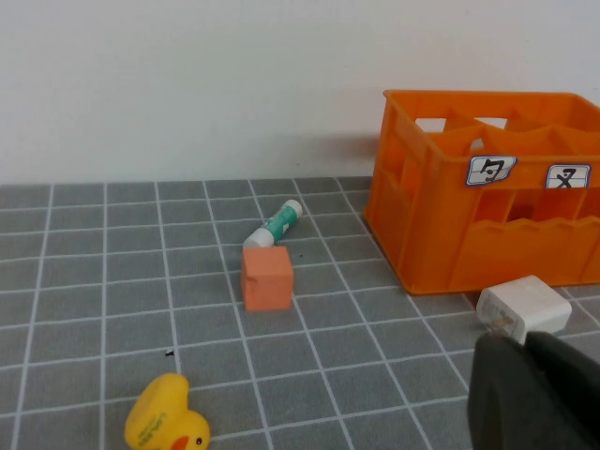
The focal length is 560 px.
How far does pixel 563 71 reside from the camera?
642 millimetres

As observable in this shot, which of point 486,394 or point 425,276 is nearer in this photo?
point 486,394

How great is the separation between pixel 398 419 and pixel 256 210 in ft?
0.856

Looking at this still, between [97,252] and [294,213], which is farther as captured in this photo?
[294,213]

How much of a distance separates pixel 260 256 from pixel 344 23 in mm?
263

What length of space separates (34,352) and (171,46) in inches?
11.79

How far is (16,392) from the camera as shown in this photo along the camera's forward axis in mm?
353

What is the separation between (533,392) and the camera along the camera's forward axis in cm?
8.6

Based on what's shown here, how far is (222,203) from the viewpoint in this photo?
56.0 cm

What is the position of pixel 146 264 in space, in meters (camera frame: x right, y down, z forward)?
(-0.124, 0.027, 0.469)

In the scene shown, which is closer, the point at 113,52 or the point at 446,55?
the point at 113,52

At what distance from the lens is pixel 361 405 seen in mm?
371

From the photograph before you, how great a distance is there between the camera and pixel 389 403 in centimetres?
37.5

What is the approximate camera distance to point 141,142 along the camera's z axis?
57.6cm

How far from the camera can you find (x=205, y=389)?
0.369 meters

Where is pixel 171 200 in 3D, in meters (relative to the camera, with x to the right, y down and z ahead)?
(-0.123, -0.031, 0.555)

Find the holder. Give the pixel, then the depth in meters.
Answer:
(487, 220), 0.444 meters

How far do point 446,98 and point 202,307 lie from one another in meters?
0.291
